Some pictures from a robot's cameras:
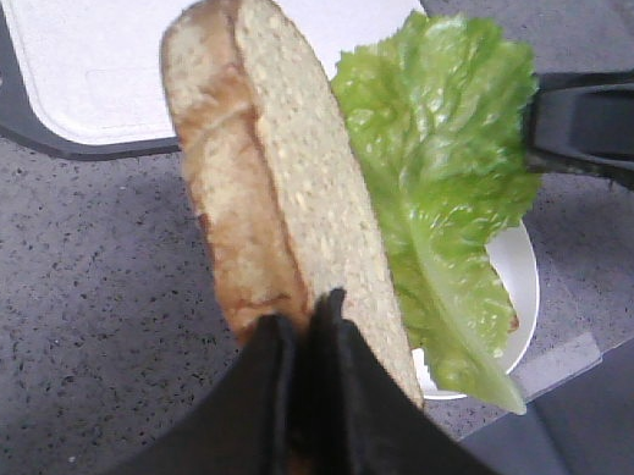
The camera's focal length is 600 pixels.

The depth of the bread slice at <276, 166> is 115 mm.
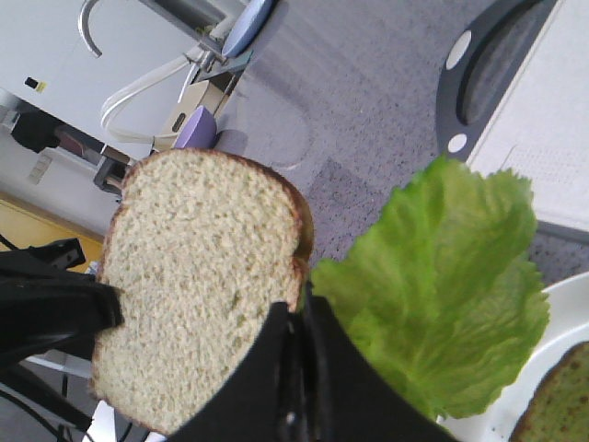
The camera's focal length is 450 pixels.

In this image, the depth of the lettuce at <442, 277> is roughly 139 mm.
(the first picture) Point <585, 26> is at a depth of 591 mm.
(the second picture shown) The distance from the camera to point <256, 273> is 192 mm.
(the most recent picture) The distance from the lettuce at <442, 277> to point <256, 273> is 81 mm.
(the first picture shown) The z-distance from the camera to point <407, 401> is 87 mm.
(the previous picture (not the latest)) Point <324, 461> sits 93 mm from the camera.
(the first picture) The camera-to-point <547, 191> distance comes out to 456 mm.
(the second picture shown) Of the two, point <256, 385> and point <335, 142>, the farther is point <335, 142>.
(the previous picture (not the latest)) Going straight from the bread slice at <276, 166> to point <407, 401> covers 51 mm.
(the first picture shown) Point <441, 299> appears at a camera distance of 251 mm.
